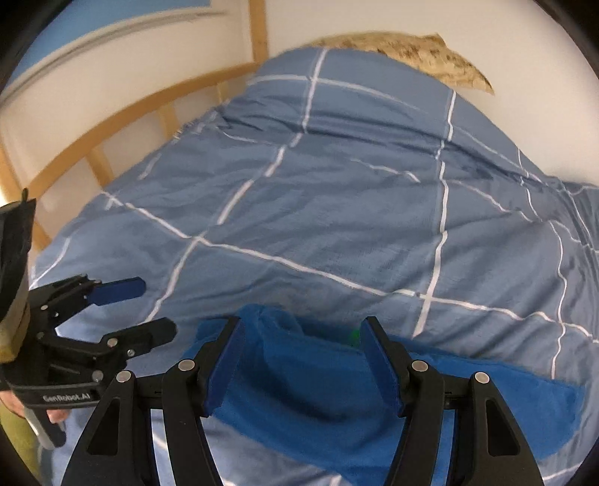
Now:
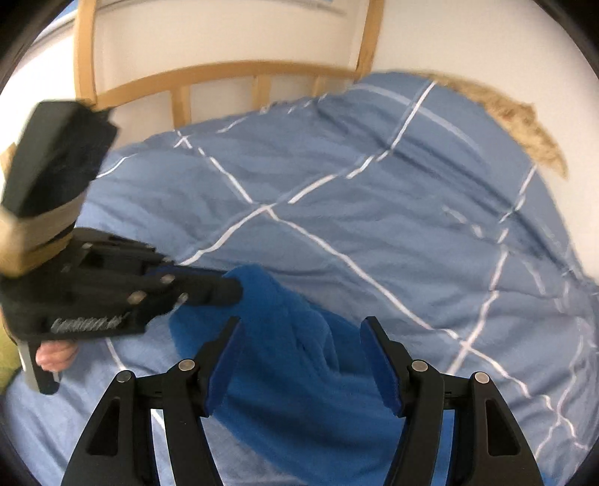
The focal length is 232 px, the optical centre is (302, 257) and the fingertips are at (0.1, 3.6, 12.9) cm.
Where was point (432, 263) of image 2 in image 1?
[371, 229]
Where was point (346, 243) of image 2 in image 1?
[279, 244]
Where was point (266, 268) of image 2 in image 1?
[217, 294]
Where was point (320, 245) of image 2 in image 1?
[254, 255]
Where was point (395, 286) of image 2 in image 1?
[338, 267]
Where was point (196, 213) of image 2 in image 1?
[143, 266]
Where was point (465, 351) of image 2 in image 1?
[428, 303]
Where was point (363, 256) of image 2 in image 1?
[298, 250]
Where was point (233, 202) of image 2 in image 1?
[170, 243]
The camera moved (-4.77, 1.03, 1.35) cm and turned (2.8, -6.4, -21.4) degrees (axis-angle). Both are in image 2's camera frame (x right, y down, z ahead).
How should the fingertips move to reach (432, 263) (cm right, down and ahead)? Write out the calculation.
Same point in image 1: (371, 229)
Lens distortion: too large to triangulate
Depth by eye ~ 28.0 cm
Right of the camera ~ 17.8 cm
Down from the camera ~ 0.8 cm
From the fingertips = (right, down, depth) - fingertips = (17.8, 0.8, 28.0) - (0.1, 3.6, 12.9) = (17.7, -2.8, 15.1) cm
Between the fingers? no
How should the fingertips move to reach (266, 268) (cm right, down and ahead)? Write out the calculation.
Same point in image 1: (217, 294)
Lens distortion: too large to triangulate
Depth by eye ~ 27.7 cm
Right of the camera = (x - centre x) * depth / focal length = (266 - 302) * 27.7 / 232 = -4.3 cm
Down from the camera = (y - centre y) * depth / focal length = (268 - 257) * 27.7 / 232 = 1.3 cm
From the fingertips = (right, down, depth) - fingertips = (-4.3, 1.3, 27.7) - (0.1, 3.6, 12.9) = (-4.4, -2.3, 14.8) cm
Between the fingers? no
